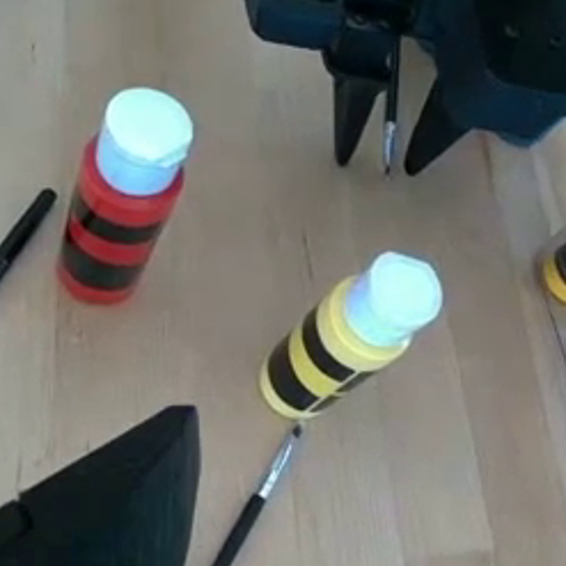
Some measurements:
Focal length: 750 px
Can you tell whether the yellow-and-black paint bottle located at [356, 331] is broader than 1 centimetre? Return a boolean.
true
How far does the yellow-and-black paint bottle located at [356, 331] lie from the point of view of this shot? Measure in cm. Just the number.
25.3
